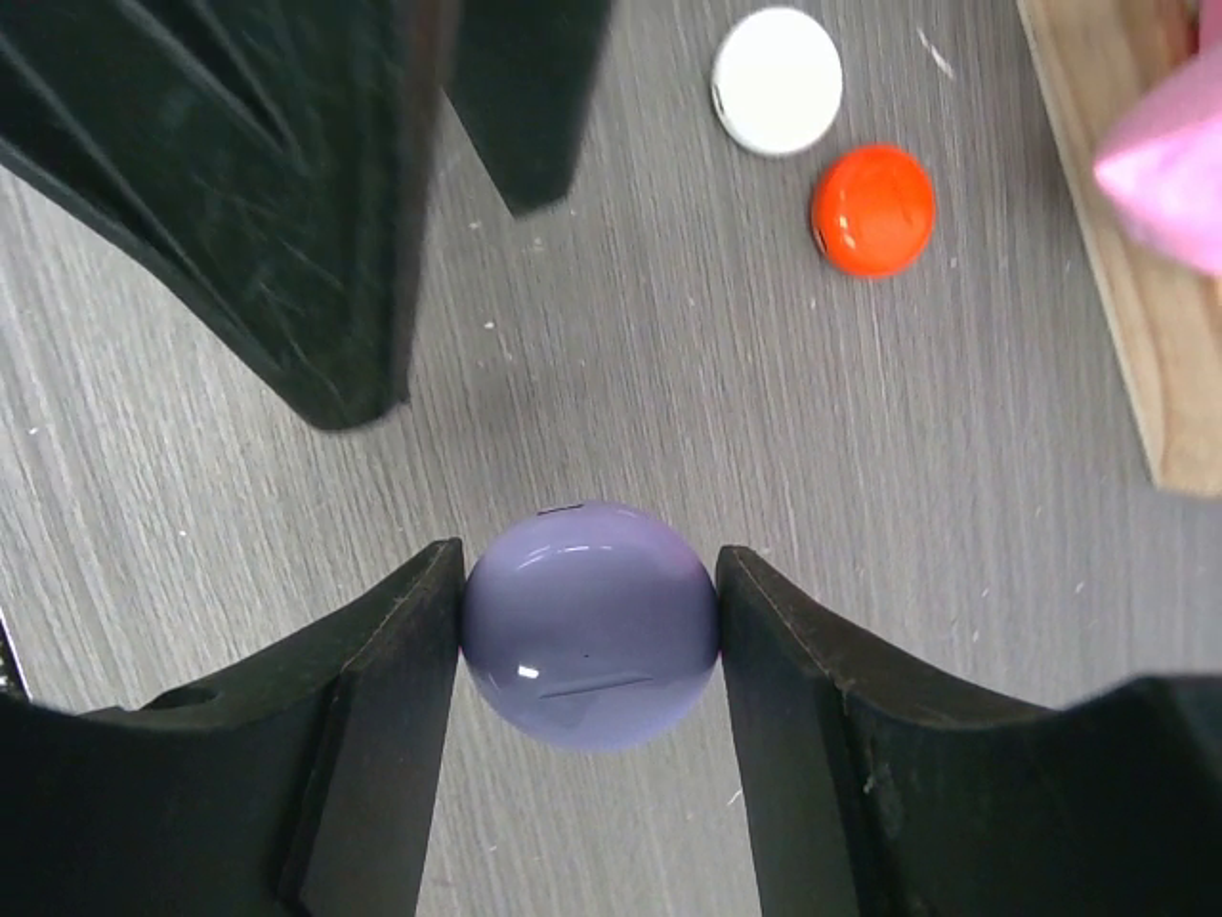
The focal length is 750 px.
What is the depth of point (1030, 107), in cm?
31.7
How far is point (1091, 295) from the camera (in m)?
0.341
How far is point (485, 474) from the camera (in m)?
0.274
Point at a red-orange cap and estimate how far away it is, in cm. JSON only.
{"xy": [871, 211], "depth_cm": 28.1}
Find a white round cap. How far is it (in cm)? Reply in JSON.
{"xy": [778, 81], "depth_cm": 26.6}
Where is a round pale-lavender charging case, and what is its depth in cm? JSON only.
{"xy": [592, 631], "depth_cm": 12.8}
